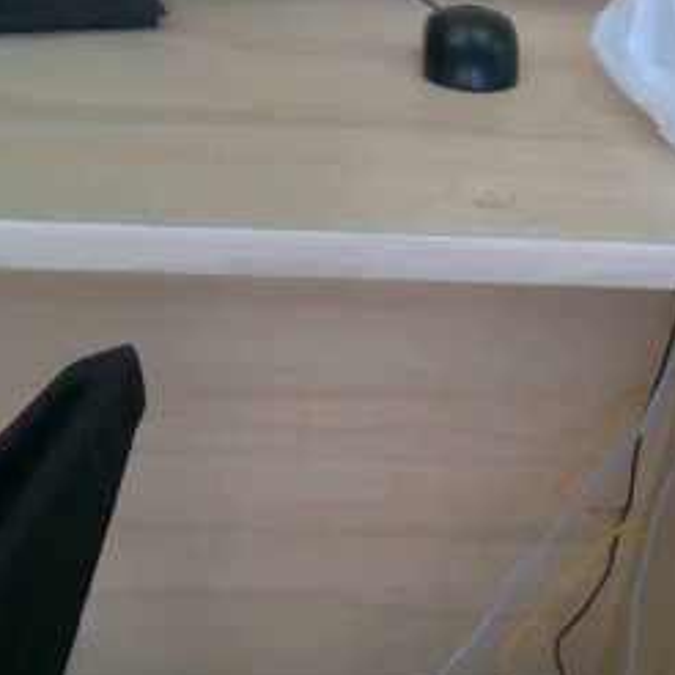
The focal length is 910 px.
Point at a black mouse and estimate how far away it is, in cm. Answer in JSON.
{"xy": [473, 39], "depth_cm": 48.3}
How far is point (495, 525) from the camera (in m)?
1.111
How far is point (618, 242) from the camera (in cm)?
33.9
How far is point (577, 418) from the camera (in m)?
1.011
